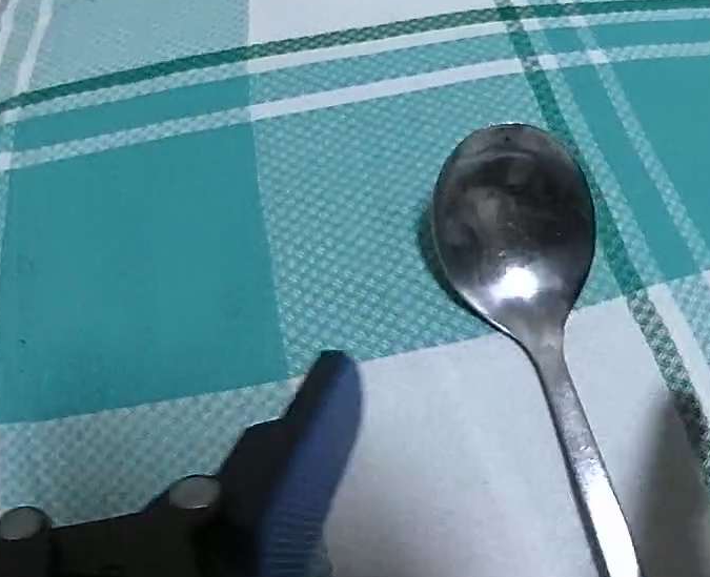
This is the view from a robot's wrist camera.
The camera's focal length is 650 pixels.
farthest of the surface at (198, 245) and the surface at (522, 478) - The surface at (198, 245).
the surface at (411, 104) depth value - 16 cm.
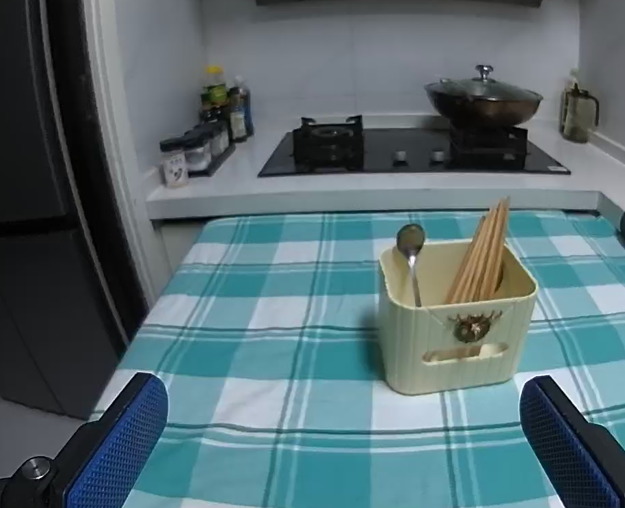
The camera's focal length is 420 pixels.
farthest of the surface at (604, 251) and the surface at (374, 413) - The surface at (604, 251).
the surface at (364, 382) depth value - 47 cm.
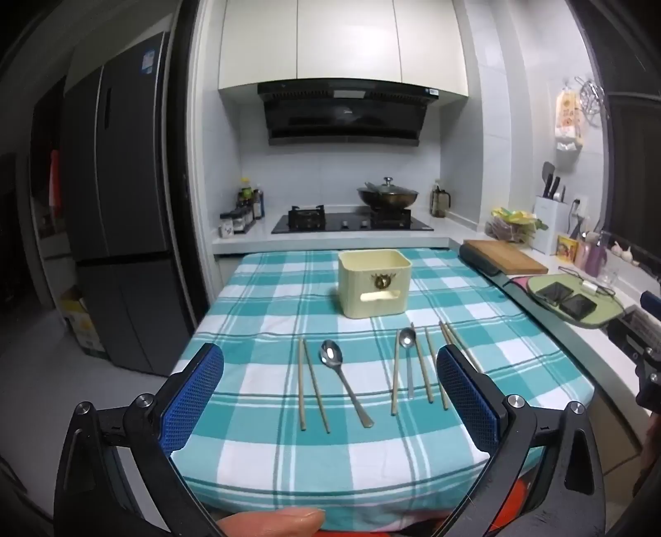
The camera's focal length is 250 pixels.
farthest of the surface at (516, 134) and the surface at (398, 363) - The surface at (516, 134).
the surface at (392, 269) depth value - 55 cm.
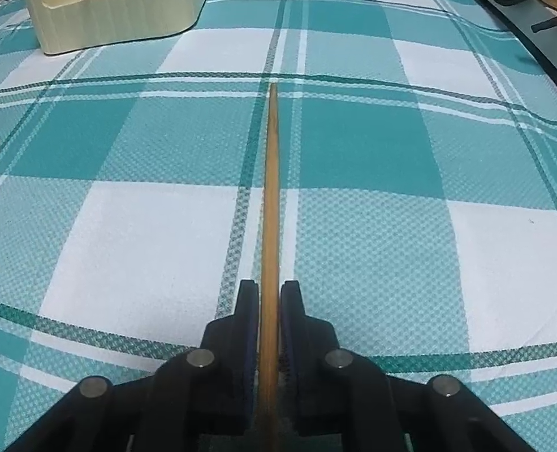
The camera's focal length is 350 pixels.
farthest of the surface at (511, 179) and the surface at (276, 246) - The surface at (511, 179).
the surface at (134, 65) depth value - 22 cm.
